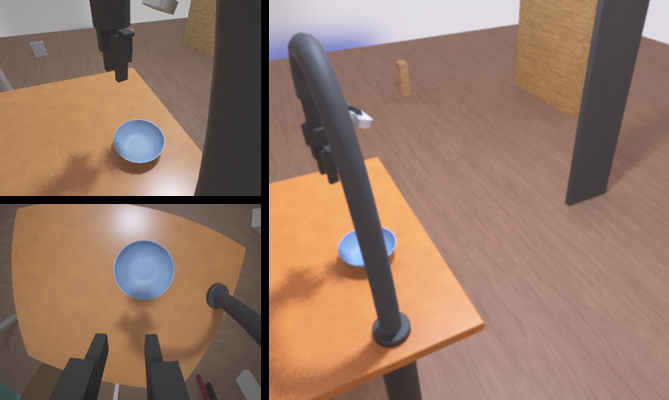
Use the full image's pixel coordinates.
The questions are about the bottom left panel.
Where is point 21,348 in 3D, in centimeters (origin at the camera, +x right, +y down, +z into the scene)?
(-176.5, 75.2, 154.1)

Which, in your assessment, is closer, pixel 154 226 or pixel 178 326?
pixel 154 226

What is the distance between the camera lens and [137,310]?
429mm

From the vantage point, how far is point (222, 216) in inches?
32.55

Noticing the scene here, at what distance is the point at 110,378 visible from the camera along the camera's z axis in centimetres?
56.9

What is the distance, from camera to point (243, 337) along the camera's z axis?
4.233 ft

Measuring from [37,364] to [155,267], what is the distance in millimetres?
2307

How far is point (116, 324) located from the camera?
0.451 meters

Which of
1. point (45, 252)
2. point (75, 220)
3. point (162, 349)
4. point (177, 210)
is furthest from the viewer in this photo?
point (177, 210)

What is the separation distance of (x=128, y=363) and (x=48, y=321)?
14.54 inches

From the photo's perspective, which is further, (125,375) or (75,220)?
(125,375)

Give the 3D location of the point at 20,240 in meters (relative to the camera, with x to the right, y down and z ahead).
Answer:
(-0.417, -0.234, 0.344)

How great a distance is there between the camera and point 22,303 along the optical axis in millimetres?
440

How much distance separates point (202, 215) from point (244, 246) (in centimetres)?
55.6

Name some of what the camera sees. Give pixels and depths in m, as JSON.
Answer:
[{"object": "bowl", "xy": [144, 269], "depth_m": 0.376}]

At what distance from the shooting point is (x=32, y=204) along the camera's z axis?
82.4 cm

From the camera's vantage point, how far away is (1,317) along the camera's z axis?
4.418 ft

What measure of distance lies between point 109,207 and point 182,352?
57.8cm
